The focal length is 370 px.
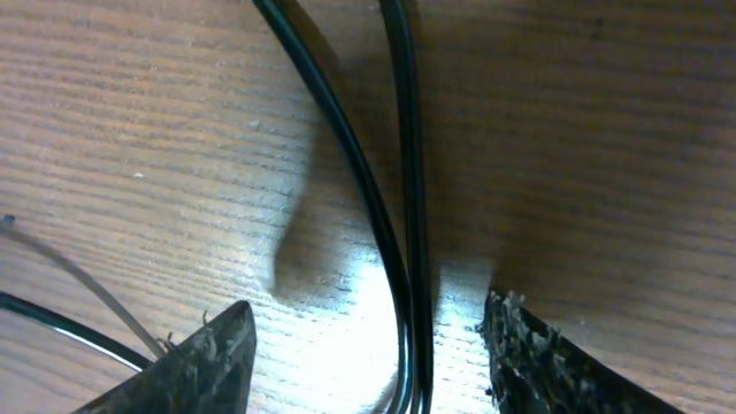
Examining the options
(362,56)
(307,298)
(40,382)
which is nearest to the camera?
(362,56)

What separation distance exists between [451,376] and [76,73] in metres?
0.13

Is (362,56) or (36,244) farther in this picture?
(36,244)

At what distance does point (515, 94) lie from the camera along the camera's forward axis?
0.08 meters

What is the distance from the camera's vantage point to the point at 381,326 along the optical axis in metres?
0.10

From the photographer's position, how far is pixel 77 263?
0.399 feet

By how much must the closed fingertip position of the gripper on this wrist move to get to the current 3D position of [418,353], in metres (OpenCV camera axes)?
(0.015, 0.006, 0.007)

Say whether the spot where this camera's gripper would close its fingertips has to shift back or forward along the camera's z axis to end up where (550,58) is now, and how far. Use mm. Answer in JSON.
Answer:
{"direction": "back", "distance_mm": 19}

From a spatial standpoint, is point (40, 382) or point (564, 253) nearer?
point (564, 253)

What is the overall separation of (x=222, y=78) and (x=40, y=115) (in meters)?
0.06

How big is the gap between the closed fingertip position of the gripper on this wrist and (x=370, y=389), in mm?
27

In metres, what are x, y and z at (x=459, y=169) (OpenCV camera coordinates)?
(0.022, -0.008, 0.087)

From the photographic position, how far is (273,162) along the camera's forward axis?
0.10 m

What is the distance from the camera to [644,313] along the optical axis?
88 mm

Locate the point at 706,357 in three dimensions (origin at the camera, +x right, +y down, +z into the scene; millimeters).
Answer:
(82, 36, 88)

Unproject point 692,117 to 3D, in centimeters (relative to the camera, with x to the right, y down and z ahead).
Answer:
(6.6, -1.8, 7.4)

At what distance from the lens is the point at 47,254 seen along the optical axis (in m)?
0.12

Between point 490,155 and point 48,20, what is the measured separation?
118mm

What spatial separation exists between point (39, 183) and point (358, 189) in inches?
4.00

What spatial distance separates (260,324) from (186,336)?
0.03 metres

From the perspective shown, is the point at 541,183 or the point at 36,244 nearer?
the point at 541,183

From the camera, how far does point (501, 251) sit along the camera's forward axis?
0.09 meters

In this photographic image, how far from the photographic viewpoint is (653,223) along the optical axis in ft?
0.27

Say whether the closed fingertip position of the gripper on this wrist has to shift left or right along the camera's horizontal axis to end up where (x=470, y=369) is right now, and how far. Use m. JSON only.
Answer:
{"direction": "right", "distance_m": 0.030}

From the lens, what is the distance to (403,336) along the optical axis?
10.2 centimetres

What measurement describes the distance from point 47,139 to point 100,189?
21 mm

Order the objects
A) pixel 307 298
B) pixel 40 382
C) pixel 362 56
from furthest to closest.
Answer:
pixel 40 382 → pixel 307 298 → pixel 362 56
